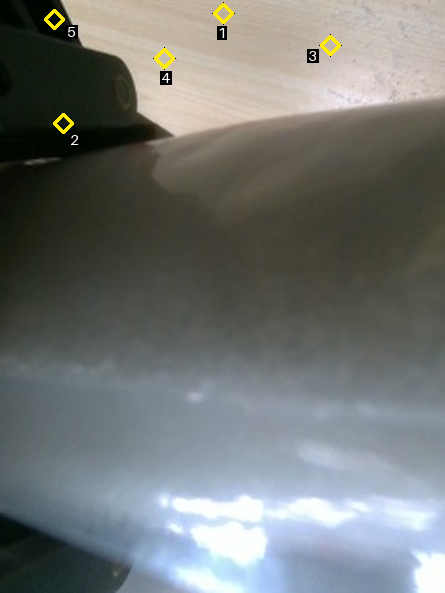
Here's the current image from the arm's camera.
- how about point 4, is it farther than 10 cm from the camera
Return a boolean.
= True
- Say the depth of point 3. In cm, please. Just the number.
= 18.4
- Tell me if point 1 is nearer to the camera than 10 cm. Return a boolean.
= False
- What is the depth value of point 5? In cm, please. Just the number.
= 6.5
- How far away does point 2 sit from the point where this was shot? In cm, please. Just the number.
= 6.0
